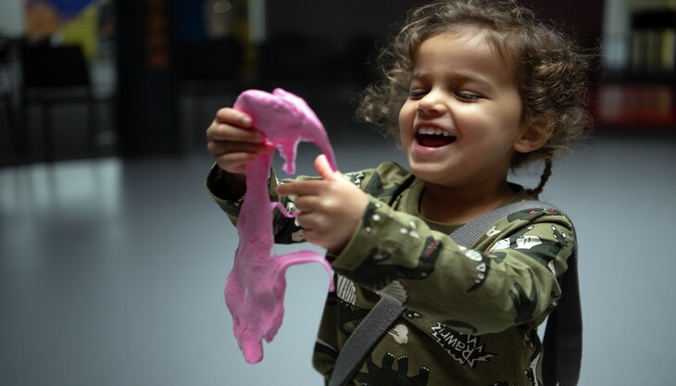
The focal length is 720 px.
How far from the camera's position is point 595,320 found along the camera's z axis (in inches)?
75.1

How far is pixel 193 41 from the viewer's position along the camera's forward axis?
6711 millimetres

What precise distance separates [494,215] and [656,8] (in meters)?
6.20

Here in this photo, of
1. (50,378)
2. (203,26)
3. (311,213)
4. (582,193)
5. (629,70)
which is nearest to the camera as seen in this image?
(311,213)

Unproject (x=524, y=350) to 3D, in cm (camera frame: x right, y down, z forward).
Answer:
(24, 20, 92)

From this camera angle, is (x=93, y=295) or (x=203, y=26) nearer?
(x=93, y=295)

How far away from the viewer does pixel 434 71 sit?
93cm

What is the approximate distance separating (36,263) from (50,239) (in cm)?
34

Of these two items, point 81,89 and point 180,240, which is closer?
point 180,240

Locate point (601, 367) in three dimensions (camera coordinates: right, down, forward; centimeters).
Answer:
(60, 39, 163)

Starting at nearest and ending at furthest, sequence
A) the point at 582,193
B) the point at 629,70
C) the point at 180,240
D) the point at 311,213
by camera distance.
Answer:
the point at 311,213 → the point at 180,240 → the point at 582,193 → the point at 629,70

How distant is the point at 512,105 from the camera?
37.9 inches

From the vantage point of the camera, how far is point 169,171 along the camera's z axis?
4.40m

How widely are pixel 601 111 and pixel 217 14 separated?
4.41m

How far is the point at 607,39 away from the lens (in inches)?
251

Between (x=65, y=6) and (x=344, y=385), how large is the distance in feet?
19.0

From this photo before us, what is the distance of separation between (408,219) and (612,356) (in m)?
1.20

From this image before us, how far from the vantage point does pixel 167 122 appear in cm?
521

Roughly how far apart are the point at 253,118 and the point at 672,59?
646 centimetres

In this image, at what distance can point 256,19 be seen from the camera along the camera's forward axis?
8492mm

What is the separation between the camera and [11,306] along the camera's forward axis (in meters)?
2.02

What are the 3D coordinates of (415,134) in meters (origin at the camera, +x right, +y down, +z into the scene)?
(0.10, -0.08, 0.94)

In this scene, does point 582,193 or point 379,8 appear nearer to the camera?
point 582,193
